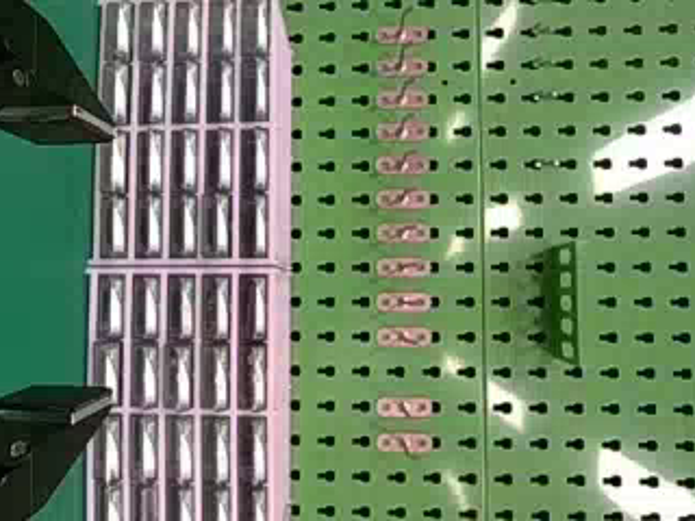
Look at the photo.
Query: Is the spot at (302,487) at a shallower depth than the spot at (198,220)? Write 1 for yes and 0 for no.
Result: 0
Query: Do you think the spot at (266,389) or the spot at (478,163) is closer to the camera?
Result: spot at (266,389)
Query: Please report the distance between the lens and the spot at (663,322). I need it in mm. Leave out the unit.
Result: 679
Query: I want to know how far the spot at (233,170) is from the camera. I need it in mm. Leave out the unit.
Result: 542
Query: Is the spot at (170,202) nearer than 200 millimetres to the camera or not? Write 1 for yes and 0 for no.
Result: 0
